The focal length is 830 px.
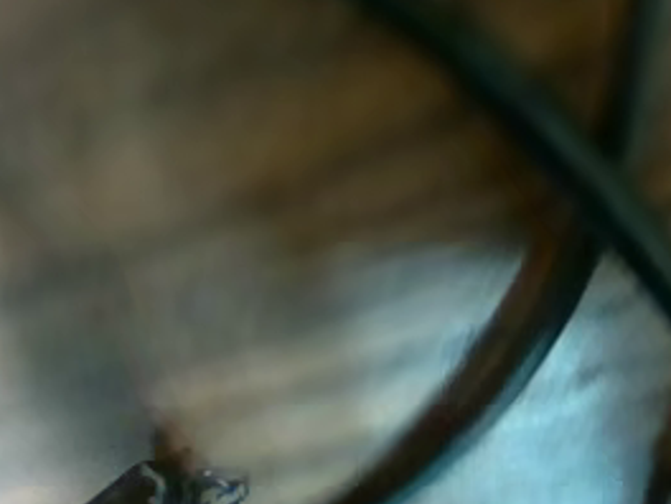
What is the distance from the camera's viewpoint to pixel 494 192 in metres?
0.077

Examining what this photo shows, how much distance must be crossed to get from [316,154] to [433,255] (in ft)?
0.051

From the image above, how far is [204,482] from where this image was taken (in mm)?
102

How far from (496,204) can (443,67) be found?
15 mm

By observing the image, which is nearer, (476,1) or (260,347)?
(476,1)

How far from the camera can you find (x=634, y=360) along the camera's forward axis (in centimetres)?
8.5

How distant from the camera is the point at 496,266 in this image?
8.1cm

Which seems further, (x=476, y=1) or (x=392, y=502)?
(x=392, y=502)

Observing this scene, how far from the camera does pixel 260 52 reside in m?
0.073

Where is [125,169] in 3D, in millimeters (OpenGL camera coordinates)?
(-20, 8, -81)

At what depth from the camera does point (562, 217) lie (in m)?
0.077

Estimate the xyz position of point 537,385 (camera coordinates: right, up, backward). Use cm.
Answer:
(2.2, -1.4, -8.9)

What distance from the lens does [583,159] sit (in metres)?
0.073

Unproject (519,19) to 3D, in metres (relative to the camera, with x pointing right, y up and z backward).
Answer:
(0.016, 0.020, -0.068)

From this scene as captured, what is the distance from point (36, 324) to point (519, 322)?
0.051 meters

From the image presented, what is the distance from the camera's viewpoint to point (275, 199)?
0.080 m

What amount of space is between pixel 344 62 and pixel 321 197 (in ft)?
0.045

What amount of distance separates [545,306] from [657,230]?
0.045ft

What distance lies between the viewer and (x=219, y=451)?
0.324 feet

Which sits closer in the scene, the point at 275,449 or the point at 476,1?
the point at 476,1
